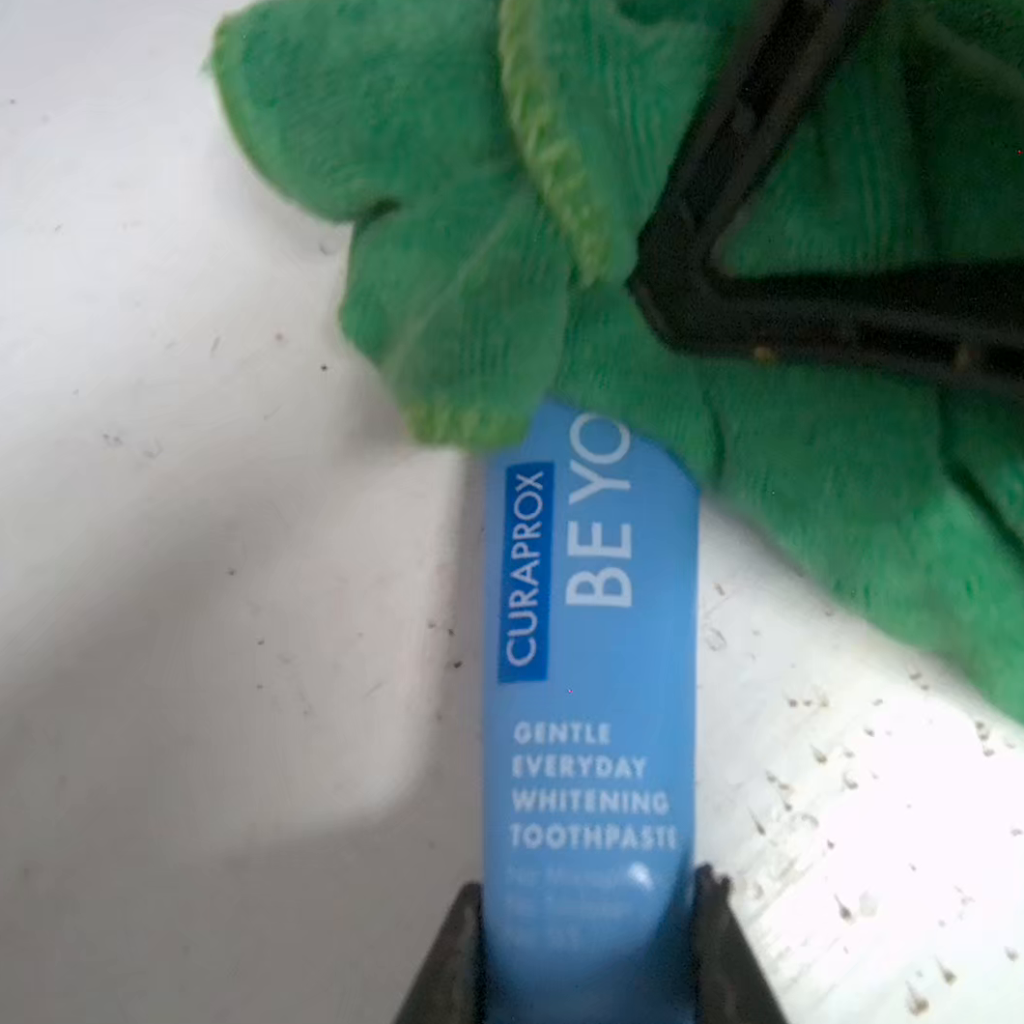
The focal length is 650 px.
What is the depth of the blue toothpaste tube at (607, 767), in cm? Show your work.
True span ≈ 3.0 cm
Edges: (484, 767), (692, 768)
Span in the image = sqrt((692 - 484)^2 + (768 - 767)^2) = 208 px
Distance from the camera = focal length * true span / span in the image = 650 * 3.0 / 208 = 9.4 cm
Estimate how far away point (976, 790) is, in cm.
10.7
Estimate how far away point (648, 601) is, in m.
0.09
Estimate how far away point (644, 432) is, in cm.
9.6
